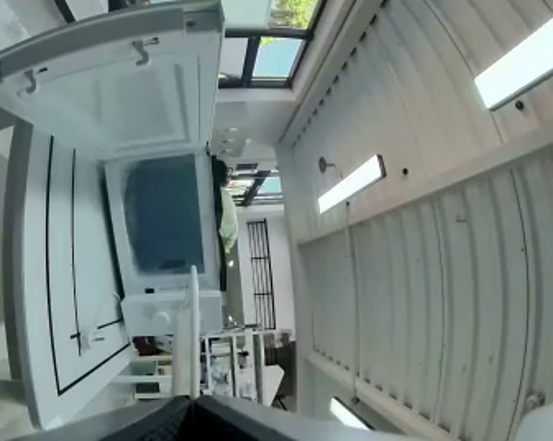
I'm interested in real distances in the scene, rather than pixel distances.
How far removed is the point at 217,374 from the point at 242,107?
408.0cm

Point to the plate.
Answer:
(194, 331)

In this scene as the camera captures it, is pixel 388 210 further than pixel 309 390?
No

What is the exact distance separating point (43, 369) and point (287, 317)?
4186 millimetres

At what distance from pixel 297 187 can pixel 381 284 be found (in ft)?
7.646

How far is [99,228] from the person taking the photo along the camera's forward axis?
16.69 inches

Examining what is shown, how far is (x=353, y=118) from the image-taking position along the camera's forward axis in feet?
9.961

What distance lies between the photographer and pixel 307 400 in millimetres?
3572

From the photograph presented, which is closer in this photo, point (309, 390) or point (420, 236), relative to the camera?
point (420, 236)

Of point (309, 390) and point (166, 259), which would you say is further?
point (309, 390)

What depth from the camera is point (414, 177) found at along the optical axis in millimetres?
2251

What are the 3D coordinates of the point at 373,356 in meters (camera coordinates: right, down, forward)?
(1.192, 1.471, 2.628)

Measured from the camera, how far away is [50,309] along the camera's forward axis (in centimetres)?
21.7

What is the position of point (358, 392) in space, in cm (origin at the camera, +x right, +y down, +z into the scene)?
(110.0, 193.5, 256.5)

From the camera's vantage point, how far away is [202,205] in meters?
0.529

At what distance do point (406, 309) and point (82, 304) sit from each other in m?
2.616

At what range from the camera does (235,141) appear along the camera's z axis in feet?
12.425

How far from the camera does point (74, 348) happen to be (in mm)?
253
